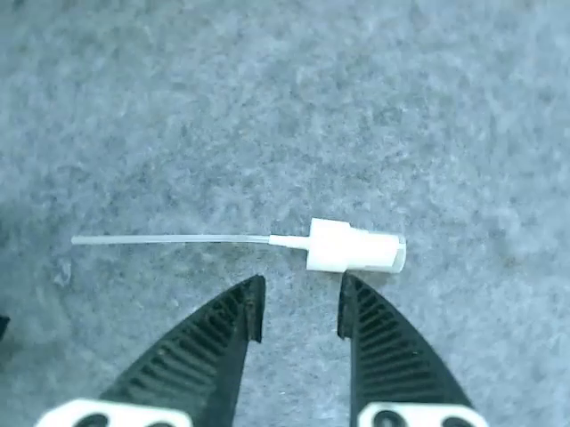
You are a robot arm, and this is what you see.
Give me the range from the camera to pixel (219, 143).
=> roughly 18.9 cm
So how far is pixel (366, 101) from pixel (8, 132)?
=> roughly 17.6 cm
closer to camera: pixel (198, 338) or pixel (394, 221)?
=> pixel (198, 338)
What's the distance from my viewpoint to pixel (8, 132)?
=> roughly 19.9 cm
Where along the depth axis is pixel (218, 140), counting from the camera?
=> roughly 18.9 cm
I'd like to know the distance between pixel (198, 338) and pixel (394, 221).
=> roughly 11.4 cm
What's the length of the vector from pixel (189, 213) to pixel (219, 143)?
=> roughly 3.7 cm
